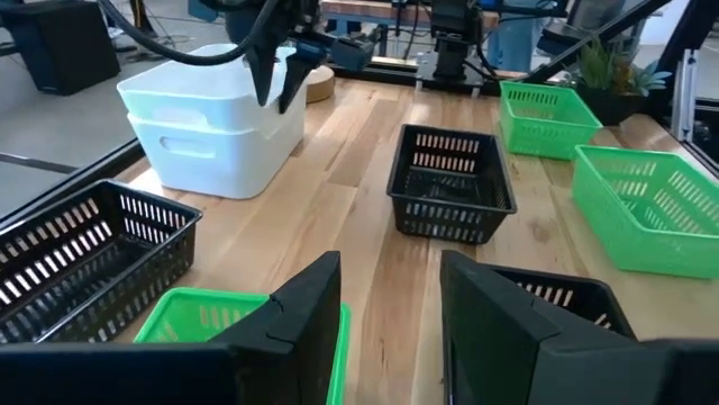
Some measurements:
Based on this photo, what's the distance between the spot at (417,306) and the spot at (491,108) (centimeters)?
47.5
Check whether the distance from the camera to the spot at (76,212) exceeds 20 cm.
Yep
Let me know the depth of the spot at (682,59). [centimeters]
59.7
